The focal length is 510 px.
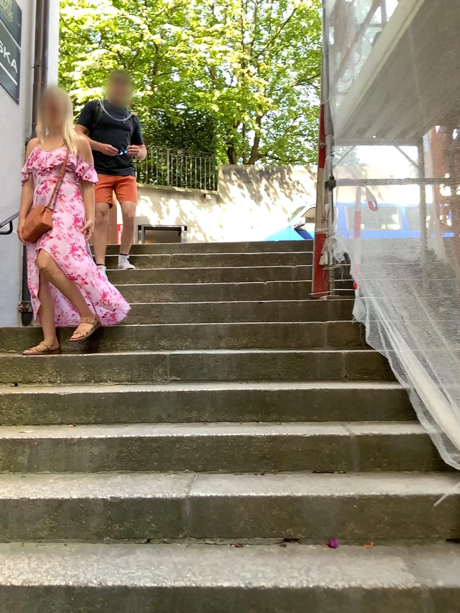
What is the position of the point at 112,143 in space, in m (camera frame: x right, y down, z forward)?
(-0.99, -1.34, 4.26)

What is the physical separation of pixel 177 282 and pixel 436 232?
8.04 feet

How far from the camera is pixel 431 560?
173 centimetres

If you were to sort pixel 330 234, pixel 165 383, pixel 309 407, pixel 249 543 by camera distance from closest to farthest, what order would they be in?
pixel 249 543 → pixel 309 407 → pixel 165 383 → pixel 330 234

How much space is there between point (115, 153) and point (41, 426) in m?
2.57

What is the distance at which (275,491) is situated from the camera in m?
1.94

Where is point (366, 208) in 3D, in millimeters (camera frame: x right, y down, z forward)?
(799, -568, 3010)

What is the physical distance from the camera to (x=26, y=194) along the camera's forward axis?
3.32 meters

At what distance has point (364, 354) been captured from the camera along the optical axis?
303 centimetres

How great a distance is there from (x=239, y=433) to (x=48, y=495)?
0.83 metres

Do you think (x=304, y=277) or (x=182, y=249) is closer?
(x=304, y=277)

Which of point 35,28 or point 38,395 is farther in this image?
point 35,28

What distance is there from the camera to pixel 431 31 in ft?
7.02

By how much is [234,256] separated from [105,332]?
5.48ft

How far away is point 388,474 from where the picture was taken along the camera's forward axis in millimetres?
2094

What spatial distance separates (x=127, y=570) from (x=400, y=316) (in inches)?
65.1

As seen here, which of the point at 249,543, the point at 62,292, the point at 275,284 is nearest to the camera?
the point at 249,543

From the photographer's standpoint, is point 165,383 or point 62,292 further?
point 62,292

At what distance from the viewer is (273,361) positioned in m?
3.00

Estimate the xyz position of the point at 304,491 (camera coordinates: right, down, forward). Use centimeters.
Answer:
(28, 71, 194)

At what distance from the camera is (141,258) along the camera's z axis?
15.3ft

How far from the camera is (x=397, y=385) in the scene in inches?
103

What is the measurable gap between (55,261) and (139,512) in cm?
164
